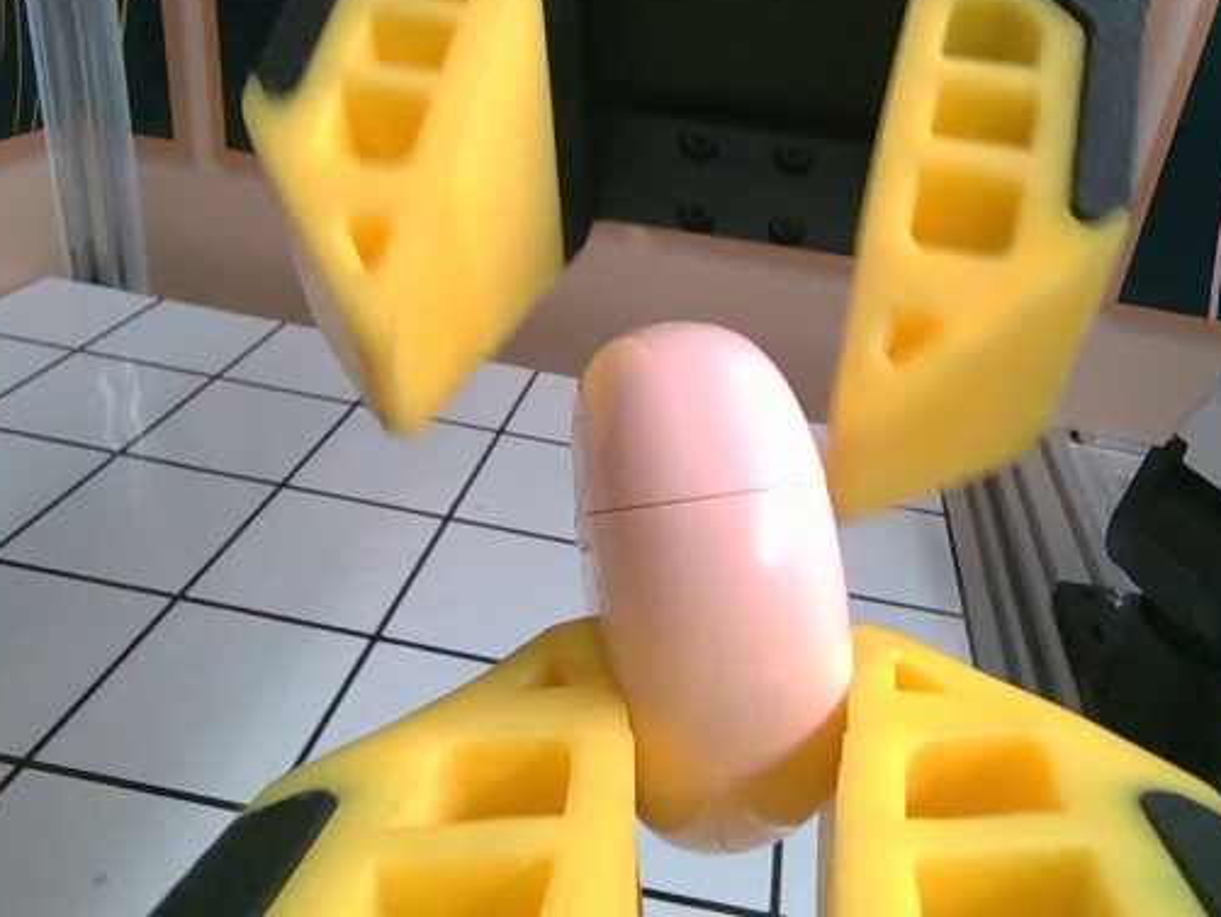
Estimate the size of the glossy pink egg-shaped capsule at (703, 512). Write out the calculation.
True span ≈ 4.2 cm
Edges: (668, 325), (765, 843)
Apparent span = sqrt((765 - 668)^2 + (843 - 325)^2) = 527 px
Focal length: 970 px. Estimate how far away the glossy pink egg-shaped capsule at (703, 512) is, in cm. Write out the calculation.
Depth = focal length * true span / apparent span = 970 * 4.2 / 527 = 7.7 cm
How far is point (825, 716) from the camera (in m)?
0.074
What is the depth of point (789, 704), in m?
0.072
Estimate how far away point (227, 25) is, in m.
0.718
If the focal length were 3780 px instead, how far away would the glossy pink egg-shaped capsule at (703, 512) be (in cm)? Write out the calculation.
Depth = focal length * true span / apparent span = 3780 * 4.2 / 527 = 30.1 cm
